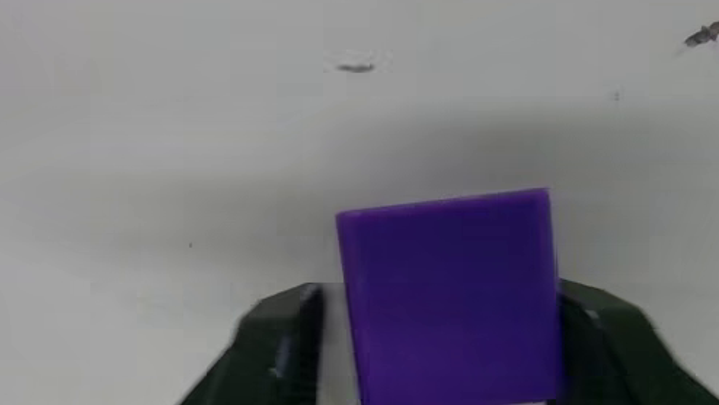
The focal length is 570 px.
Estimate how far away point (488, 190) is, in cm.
9.8
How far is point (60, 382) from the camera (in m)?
0.101
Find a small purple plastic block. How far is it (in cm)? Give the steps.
Pixel: (451, 280)
Edges: (350, 316), (557, 293)
Span in pixels = √((557 − 350)² + (316 − 293)²) = 208 px
True span ≈ 2.9 cm
Depth = focal length × true span / span in pixels = 570 × 2.9 / 208 = 7.9 cm
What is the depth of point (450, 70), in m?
0.098
